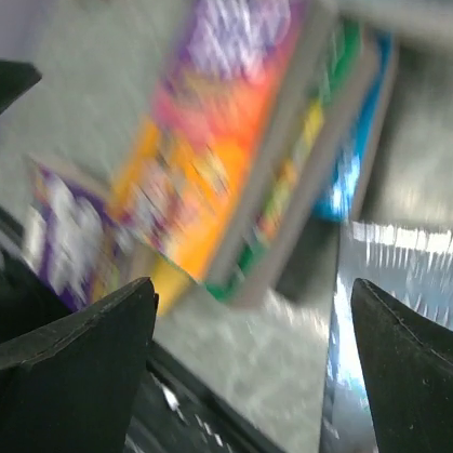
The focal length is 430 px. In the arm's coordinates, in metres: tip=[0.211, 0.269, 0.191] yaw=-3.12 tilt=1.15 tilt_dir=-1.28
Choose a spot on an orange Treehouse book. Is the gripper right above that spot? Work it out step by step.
Orange Treehouse book: at (180, 185)
Where the gripper would land: (393, 306)
Gap right in the picture ≈ -0.124 m
Gap up in the picture ≈ 0.086 m
Picture right, in the arm's axes = (cos(yaw), sin(yaw)) = (cos(-3.12), sin(-3.12)) = (-1.000, -0.022)
Picture up, in the arm's axes = (-sin(yaw), cos(yaw)) = (0.022, -1.000)
Move = gap right × picture right + gap up × picture up = -0.124 × (-1.000, -0.022) + 0.086 × (0.022, -1.000) = (0.126, -0.083) m
New position = tip + move = (0.211, 0.269) + (0.126, -0.083) = (0.337, 0.186) m
Distance to move = √(0.126² + (-0.083)²) = 0.151 m
Lined up (within 0.02 m)? 0.151 ≥ 0.02, so no
